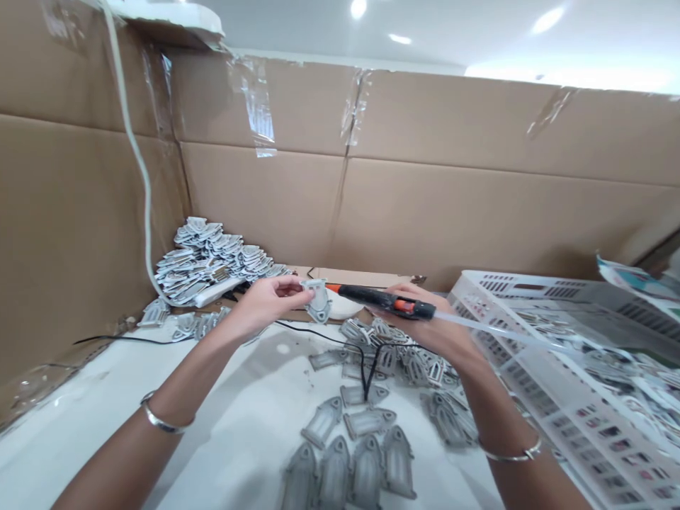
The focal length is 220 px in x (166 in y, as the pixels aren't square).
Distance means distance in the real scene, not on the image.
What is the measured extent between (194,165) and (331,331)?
573mm

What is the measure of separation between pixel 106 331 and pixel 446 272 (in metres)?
0.800

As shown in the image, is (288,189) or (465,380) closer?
(465,380)

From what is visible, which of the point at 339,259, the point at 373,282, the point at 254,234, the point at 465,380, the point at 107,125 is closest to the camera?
the point at 465,380

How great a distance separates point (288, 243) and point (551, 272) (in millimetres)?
730

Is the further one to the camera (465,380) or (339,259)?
(339,259)

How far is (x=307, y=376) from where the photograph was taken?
1.254 ft

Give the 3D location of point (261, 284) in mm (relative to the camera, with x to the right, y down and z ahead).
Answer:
(-94, 47, 257)

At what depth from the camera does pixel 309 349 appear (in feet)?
1.448

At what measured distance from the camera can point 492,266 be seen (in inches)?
25.79

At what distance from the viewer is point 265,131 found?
419mm

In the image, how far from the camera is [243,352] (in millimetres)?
402

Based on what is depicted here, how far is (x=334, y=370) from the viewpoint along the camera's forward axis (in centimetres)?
40.3

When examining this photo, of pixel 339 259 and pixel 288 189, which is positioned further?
pixel 339 259

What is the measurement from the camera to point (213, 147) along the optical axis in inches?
16.94

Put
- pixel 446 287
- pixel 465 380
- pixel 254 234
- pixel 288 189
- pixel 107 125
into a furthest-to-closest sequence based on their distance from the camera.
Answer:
pixel 446 287 → pixel 254 234 → pixel 288 189 → pixel 107 125 → pixel 465 380

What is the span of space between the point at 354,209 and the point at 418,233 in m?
0.183

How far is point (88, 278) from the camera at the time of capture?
0.319m

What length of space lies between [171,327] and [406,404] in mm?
466

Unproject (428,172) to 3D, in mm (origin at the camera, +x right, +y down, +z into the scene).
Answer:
(183, -231, 490)

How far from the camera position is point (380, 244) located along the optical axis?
594 millimetres

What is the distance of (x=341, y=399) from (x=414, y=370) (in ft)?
0.472

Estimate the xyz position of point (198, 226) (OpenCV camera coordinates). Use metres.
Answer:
(-0.317, -0.085, 0.465)
